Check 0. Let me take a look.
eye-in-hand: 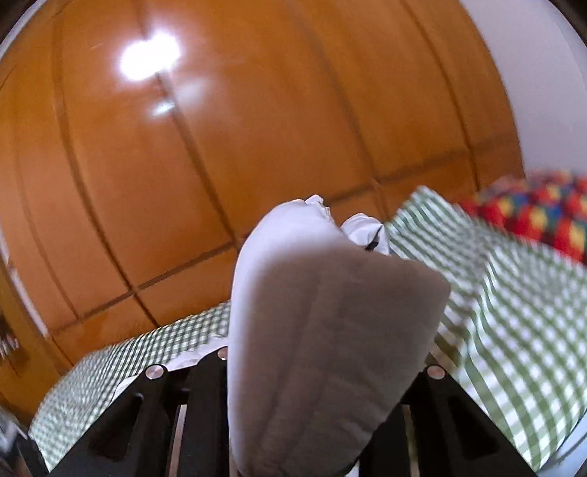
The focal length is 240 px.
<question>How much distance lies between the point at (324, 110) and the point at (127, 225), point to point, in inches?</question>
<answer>24.0 inches</answer>
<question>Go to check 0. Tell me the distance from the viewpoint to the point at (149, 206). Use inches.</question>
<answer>21.6 inches</answer>
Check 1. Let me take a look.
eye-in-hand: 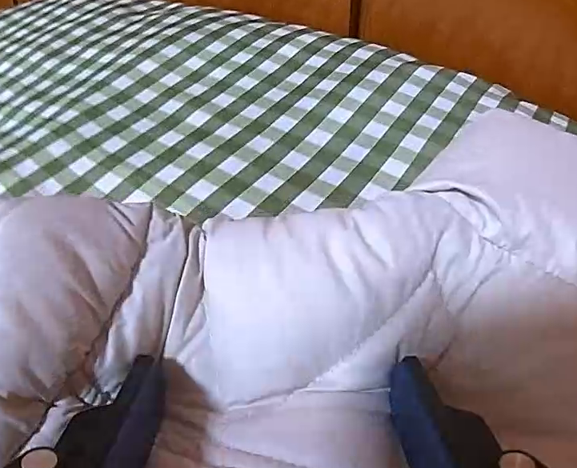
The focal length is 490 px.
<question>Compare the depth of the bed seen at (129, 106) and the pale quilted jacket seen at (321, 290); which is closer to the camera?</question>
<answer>the pale quilted jacket</answer>
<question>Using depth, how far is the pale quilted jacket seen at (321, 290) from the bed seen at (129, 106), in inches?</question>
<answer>11.8 inches</answer>
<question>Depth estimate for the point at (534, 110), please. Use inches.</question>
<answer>14.4 inches</answer>
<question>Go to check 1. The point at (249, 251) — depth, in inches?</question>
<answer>6.0 inches</answer>
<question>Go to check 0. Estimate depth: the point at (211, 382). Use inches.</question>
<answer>2.7 inches</answer>
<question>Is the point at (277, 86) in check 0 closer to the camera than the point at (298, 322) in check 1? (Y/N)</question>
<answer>N</answer>
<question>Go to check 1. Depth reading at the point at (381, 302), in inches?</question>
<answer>5.7 inches</answer>
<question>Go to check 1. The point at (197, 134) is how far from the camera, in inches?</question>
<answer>13.6 inches</answer>
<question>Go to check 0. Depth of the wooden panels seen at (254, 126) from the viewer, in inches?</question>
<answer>20.6 inches</answer>
